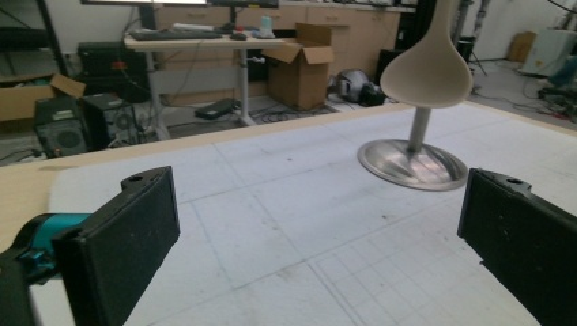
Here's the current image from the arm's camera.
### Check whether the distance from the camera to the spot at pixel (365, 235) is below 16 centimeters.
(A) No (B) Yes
A

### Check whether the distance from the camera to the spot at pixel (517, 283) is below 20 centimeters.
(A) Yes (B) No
A

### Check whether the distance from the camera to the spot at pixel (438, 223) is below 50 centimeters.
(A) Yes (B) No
A

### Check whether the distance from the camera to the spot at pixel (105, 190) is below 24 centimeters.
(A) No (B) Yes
A

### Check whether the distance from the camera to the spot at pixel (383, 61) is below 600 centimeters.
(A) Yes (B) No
A

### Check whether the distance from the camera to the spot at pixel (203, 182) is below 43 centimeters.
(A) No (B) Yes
B

